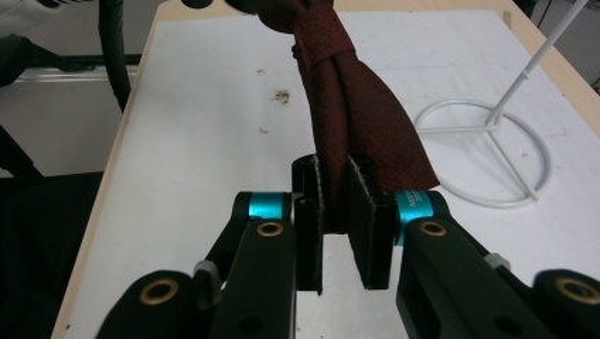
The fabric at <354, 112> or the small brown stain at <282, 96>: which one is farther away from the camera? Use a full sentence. Checking the fabric at <354, 112> against the small brown stain at <282, 96>, the farther from the camera turns out to be the small brown stain.
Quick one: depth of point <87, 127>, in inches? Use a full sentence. The z-distance from the camera to point <87, 127> is 47.7in.
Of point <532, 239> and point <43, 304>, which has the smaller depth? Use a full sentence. Out of point <532, 239> and point <43, 304>, closest to the camera is point <532, 239>.
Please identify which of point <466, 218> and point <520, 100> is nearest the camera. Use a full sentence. Of point <466, 218> and point <520, 100>, the lower depth value goes to point <466, 218>.
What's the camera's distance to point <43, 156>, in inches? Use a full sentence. Along the camera's viewing axis, point <43, 156> is 44.5in out.
